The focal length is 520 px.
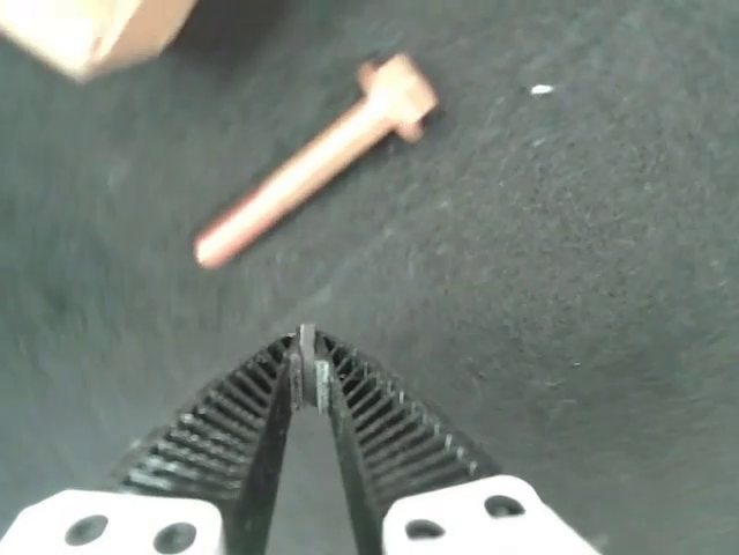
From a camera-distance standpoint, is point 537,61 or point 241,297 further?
point 241,297

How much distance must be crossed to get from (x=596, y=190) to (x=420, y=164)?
0.141ft

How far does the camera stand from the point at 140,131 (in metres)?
0.118

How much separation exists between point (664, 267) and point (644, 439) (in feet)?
0.215

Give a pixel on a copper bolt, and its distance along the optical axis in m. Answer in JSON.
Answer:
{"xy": [318, 162], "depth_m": 0.112}

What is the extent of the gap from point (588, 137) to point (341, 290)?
0.229 ft

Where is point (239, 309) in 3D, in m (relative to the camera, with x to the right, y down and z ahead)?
(-0.032, 0.011, 0.142)

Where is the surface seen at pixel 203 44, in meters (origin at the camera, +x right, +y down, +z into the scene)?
(-0.032, -0.047, 0.109)

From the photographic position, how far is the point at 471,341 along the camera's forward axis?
0.149m

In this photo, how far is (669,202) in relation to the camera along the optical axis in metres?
0.128

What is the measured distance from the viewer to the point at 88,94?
0.114 m

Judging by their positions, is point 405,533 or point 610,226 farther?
point 610,226

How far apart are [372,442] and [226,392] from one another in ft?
0.099

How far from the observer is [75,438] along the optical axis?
166 mm

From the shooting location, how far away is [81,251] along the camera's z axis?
133mm

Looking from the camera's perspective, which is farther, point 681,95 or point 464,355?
point 464,355

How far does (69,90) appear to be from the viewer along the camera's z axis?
11.3cm

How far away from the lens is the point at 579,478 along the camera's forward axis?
0.586ft
